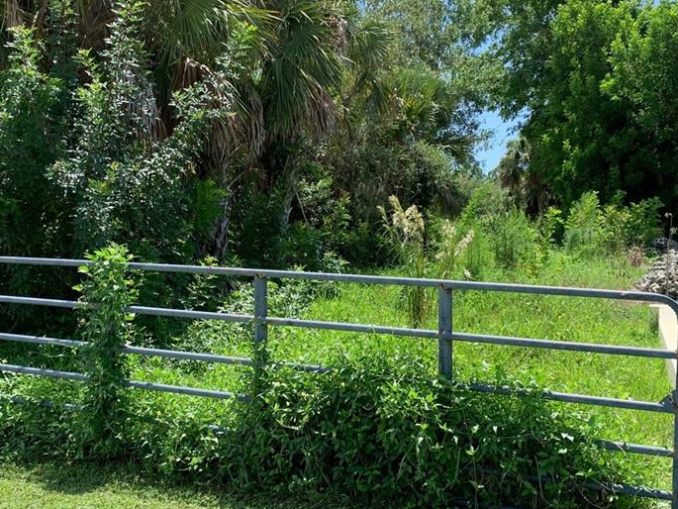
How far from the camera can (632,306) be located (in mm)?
10834

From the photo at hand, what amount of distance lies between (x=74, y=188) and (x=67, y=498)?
3.71 meters

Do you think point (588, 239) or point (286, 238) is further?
point (588, 239)

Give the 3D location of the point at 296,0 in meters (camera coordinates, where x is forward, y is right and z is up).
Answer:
(11.78, -0.61, 3.63)

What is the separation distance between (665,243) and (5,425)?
64.1ft

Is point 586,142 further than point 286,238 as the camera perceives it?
Yes

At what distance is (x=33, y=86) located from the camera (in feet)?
25.2

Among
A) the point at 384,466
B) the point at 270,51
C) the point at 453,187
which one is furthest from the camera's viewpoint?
the point at 453,187

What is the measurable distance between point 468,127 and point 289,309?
20.9m

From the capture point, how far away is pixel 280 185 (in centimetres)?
1340

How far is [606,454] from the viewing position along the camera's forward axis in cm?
440

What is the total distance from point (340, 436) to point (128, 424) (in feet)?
5.06

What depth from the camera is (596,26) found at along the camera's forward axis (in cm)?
2723

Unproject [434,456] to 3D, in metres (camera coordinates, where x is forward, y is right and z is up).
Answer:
(4.52, 0.53, -1.12)

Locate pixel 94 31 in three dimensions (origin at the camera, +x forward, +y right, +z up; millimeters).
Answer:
(9381, -2779, 2537)

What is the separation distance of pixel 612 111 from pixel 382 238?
519 inches

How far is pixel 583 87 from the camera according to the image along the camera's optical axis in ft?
87.8

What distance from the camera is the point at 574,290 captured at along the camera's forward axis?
4.37 meters

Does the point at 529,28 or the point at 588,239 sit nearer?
the point at 588,239

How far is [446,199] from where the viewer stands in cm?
2258

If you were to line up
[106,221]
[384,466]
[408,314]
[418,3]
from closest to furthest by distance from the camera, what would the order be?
[384,466] → [106,221] → [408,314] → [418,3]

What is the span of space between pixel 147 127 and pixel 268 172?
17.5 feet

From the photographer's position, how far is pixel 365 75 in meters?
15.7
